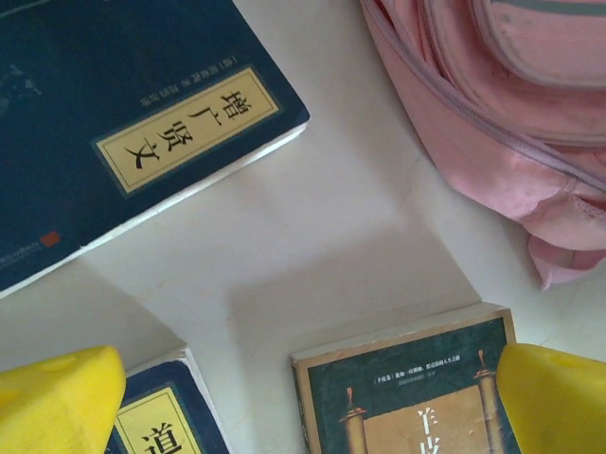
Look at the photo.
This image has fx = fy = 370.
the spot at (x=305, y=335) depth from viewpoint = 22.4 cm
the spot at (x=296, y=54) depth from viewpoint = 23.7 cm
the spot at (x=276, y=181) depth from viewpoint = 22.6 cm
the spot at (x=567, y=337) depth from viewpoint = 28.2 cm
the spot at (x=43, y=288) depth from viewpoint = 18.7 cm
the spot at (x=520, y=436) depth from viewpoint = 8.6 cm
